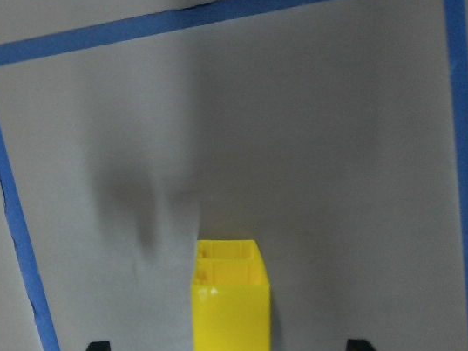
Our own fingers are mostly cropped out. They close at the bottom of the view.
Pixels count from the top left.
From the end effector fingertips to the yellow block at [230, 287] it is 2.5 centimeters.
